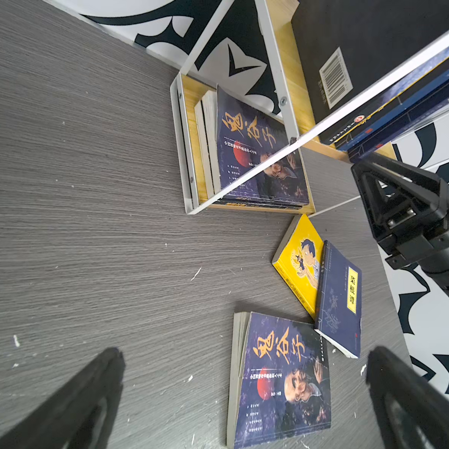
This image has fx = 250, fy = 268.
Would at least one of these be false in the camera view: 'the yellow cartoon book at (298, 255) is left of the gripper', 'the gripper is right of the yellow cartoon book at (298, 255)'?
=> yes
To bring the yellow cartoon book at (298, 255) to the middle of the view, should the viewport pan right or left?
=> right
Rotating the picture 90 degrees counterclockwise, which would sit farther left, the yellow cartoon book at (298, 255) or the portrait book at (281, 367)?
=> the yellow cartoon book
